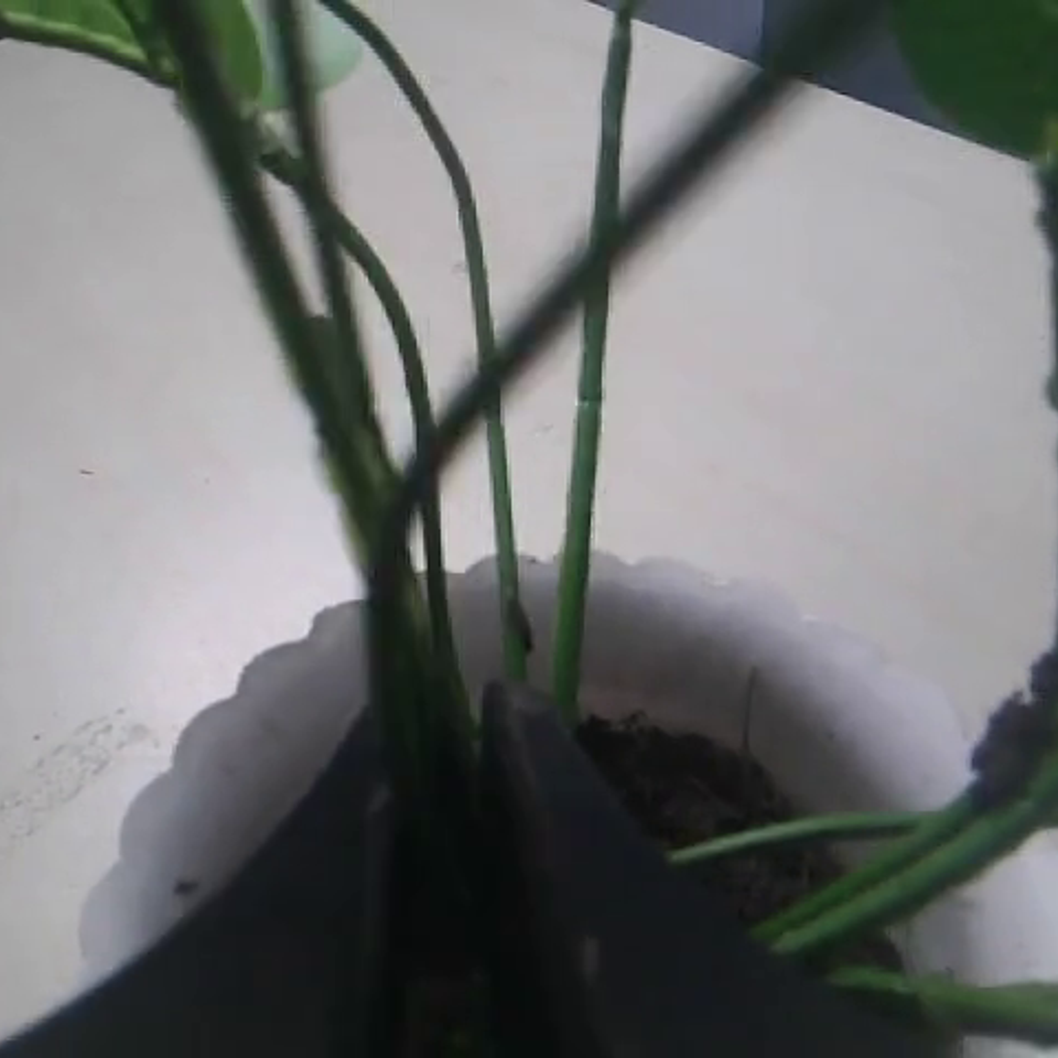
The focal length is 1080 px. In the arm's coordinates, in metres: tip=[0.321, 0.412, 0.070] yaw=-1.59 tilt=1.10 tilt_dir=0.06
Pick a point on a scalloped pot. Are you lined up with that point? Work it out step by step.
Scalloped pot: at (693, 651)
Spot straight below the gripper: (524, 1024)
Error right in the image ≈ 0.030 m
Error up in the image ≈ 0.028 m
Image right, in the arm's axes = (cos(yaw), sin(yaw)) = (cos(-1.59), sin(-1.59)) = (-0.019, -1.000)
Image up, in the arm's axes = (-sin(yaw), cos(yaw)) = (1.000, -0.019)
Move = error right * image right + error up * image up = 0.030 * (-0.019, -1.000) + 0.028 * (1.000, -0.019) = (0.027, -0.031) m
Goal = tip + move = (0.321, 0.412) + (0.027, -0.031) = (0.348, 0.381) m
Length of the move = sqrt(0.027^2 + (-0.031)^2) = 0.041 m
Lined up (within 0.02 m)? 0.041 >= 0.02, so no
